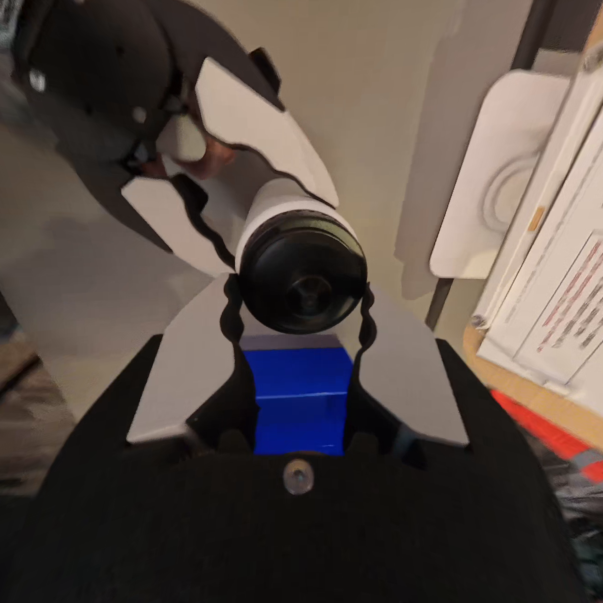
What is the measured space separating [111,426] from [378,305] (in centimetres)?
9.4

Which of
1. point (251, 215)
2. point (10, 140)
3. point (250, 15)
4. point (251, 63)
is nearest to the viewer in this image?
point (251, 63)

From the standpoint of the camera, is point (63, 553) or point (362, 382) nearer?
point (63, 553)

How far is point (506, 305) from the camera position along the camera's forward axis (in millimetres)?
237

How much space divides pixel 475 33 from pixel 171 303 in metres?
0.441

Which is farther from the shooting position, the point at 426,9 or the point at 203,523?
the point at 426,9

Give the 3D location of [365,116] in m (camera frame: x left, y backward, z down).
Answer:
(-0.067, -0.265, -0.194)

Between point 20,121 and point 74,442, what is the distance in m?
0.324

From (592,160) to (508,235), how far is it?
0.062 metres

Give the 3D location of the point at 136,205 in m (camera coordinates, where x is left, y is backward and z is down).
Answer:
(0.092, -0.142, -0.054)

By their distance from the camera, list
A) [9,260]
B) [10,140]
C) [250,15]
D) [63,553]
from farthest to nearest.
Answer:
1. [9,260]
2. [10,140]
3. [250,15]
4. [63,553]

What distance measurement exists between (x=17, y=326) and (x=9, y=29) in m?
0.503

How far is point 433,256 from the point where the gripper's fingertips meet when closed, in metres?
0.282

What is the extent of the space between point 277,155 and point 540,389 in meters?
0.307

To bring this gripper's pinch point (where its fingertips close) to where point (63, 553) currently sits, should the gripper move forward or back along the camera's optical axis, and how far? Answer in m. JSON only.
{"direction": "back", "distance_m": 0.101}

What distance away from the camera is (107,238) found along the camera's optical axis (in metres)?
0.294

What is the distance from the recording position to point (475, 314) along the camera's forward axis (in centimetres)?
24.8

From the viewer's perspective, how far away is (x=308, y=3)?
0.220 meters

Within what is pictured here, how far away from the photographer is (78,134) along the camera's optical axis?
12.3 cm

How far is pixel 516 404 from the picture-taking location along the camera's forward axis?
4.954 ft

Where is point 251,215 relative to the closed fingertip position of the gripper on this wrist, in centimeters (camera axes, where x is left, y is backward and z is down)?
(3.0, -1.2, -4.2)

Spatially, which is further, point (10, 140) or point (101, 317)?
point (101, 317)

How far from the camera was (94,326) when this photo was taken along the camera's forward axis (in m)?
0.347

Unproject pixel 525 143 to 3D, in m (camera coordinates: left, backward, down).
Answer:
(-0.258, -0.291, -0.182)

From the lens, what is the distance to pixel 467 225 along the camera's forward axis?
0.333m

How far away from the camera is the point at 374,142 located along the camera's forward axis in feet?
0.912

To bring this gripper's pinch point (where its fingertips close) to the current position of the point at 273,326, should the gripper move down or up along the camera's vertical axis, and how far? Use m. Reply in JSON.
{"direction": "down", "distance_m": 0.024}
